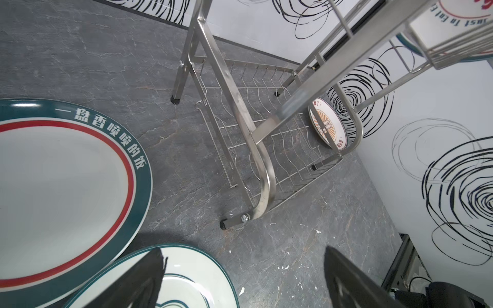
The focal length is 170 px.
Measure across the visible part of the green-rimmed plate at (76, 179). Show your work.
Physical size: about 19.1 cm
Edges: (76, 104), (76, 289)
Size in pixels = 289 - 104 = 185 px
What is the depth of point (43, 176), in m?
0.188
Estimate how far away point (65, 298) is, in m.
0.168
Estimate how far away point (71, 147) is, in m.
0.209
